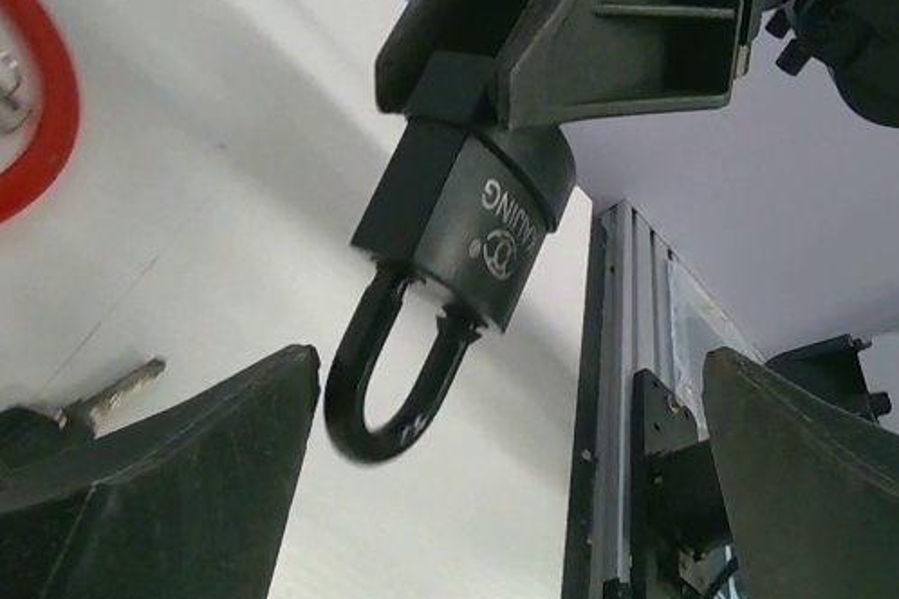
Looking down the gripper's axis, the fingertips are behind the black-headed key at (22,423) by 10 mm.
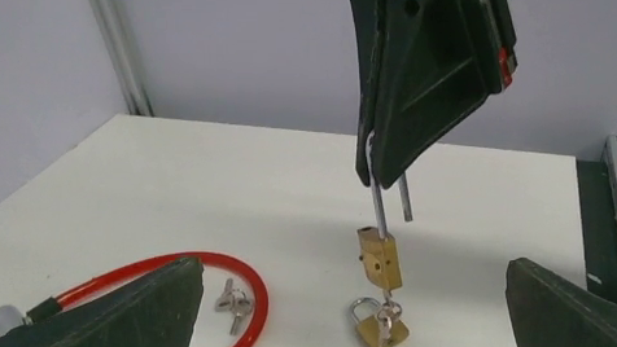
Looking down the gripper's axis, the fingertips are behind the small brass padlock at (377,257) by 58 mm.
